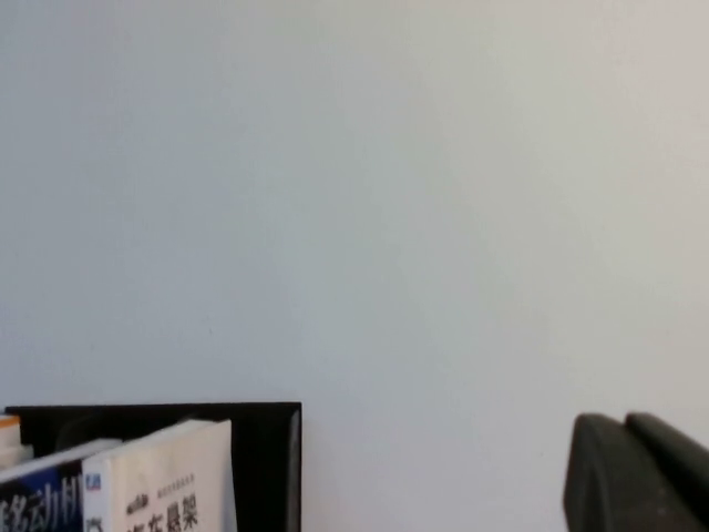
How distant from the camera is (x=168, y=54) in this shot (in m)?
0.499

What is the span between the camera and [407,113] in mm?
471

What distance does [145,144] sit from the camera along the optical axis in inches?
19.64

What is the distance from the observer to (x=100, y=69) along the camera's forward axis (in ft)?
1.662

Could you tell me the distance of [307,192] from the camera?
0.479 meters

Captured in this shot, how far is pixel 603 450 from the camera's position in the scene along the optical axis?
100 mm

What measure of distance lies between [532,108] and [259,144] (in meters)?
0.192

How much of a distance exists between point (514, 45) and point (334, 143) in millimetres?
140

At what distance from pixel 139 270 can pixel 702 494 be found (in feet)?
1.497

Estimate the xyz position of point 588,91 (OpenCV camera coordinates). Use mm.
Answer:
(158, -127, 454)

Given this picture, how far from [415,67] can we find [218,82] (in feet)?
0.470

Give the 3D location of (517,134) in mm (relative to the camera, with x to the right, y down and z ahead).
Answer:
(113, -99, 460)

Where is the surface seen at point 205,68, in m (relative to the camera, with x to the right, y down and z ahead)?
(-0.107, -0.155, 0.494)

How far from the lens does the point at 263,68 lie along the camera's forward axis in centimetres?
48.7

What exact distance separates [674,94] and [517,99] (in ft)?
0.328

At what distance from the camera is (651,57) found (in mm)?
449

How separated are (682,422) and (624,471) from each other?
396 mm

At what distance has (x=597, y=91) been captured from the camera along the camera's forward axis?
1.487ft
